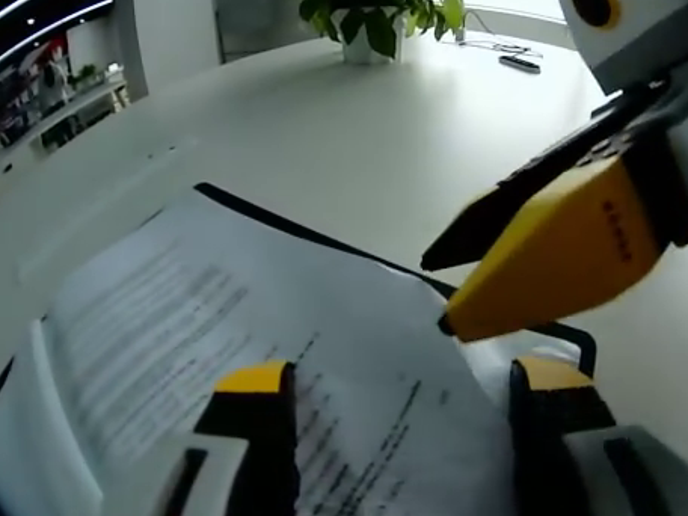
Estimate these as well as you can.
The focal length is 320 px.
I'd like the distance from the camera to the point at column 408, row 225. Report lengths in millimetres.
199 millimetres from the camera.
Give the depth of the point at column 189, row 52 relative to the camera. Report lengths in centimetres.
I'd estimate 202.4 centimetres.
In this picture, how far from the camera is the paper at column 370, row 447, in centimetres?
Approximately 10.1 centimetres.
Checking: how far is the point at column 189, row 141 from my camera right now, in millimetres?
Approximately 359 millimetres.
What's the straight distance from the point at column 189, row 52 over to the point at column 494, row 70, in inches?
roughly 101.7 inches
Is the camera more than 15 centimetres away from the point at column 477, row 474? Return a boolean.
false
